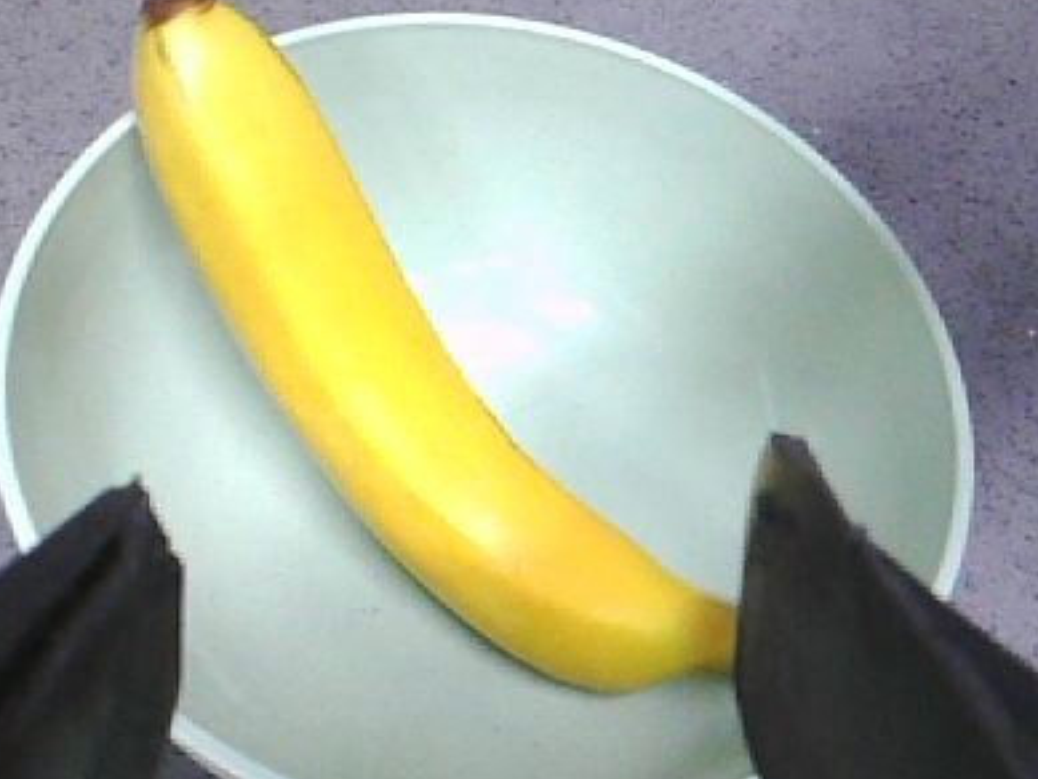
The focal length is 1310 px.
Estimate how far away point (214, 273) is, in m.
0.290
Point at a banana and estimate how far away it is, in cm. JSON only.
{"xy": [262, 193], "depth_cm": 27.6}
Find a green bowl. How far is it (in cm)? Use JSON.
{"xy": [655, 278], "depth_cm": 34.6}
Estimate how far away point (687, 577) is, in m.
0.313
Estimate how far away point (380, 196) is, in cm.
35.0
